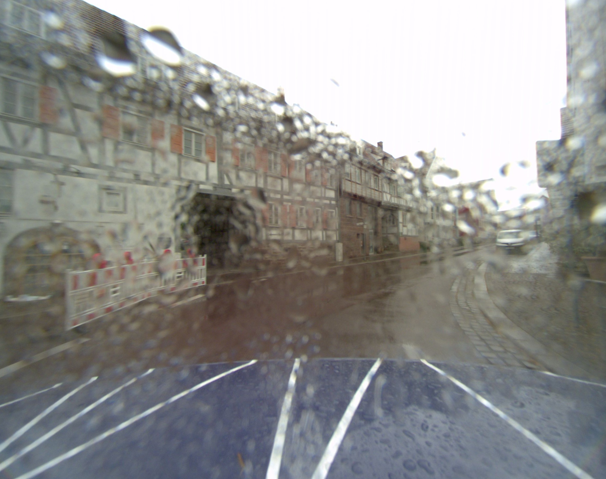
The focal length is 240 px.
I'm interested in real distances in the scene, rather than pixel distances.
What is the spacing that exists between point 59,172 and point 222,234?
8.47m

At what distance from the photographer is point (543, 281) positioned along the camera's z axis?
698cm

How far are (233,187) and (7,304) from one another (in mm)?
7903

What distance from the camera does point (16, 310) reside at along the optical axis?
21.4 ft

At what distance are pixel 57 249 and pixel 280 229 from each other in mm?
8571

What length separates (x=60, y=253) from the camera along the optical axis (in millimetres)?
7266

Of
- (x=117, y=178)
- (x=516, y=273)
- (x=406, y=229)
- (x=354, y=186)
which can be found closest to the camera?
(x=117, y=178)

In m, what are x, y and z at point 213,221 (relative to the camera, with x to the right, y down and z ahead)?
(-5.91, -1.17, 16.02)

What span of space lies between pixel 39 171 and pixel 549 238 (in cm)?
1768

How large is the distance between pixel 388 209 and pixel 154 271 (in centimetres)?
2308

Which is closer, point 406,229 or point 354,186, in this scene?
point 354,186

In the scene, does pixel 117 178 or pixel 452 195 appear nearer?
pixel 117 178

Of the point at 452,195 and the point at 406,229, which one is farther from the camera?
the point at 452,195

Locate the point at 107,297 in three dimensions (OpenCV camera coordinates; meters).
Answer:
(-3.92, 1.16, 4.83)

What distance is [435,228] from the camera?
35.2 metres

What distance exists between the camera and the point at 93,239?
25.5 ft

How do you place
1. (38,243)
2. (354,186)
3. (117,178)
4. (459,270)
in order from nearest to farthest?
(38,243)
(117,178)
(459,270)
(354,186)

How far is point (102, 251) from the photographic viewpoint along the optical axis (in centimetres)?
794

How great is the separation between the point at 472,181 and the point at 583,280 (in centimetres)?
6346

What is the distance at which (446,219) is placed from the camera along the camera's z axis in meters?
37.3

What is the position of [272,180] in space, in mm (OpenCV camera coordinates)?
(-1603, -3126, 12765)

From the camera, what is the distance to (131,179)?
856 centimetres

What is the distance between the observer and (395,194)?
2364cm
